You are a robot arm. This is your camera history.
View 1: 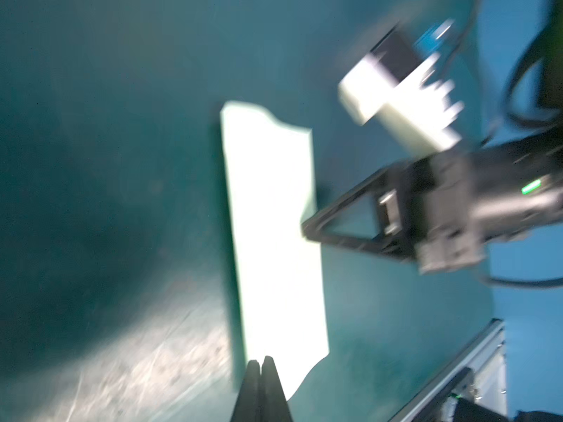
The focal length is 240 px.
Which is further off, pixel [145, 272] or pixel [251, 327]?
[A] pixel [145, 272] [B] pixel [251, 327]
[B]
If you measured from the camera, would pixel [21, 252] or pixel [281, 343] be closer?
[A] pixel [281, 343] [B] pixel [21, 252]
[B]
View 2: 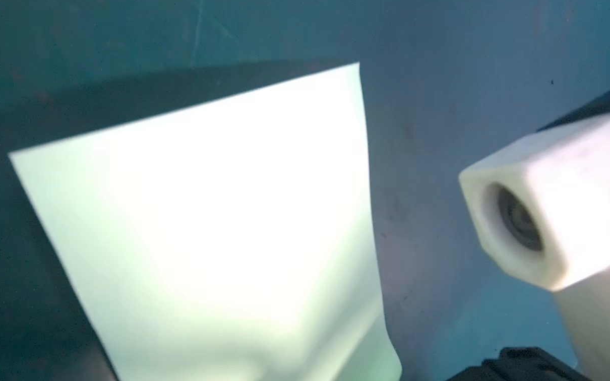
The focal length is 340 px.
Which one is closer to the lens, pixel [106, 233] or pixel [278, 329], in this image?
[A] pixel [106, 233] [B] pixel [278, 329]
[A]
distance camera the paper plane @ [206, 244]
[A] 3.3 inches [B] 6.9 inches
[A]
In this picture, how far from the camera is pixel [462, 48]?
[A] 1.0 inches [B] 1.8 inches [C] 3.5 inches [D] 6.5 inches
[D]
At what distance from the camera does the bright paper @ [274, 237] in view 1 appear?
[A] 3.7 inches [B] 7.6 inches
[B]
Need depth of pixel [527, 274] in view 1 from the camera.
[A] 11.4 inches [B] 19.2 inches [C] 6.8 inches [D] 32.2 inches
[B]
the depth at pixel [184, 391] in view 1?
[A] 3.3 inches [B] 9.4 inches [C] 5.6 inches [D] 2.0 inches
[C]
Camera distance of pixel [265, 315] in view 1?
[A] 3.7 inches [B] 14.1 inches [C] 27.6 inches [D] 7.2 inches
[D]
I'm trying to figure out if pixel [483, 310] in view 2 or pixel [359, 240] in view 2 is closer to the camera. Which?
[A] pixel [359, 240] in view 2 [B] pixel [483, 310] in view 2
[A]
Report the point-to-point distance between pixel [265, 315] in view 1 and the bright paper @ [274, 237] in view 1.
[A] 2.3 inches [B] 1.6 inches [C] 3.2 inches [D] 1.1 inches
[A]
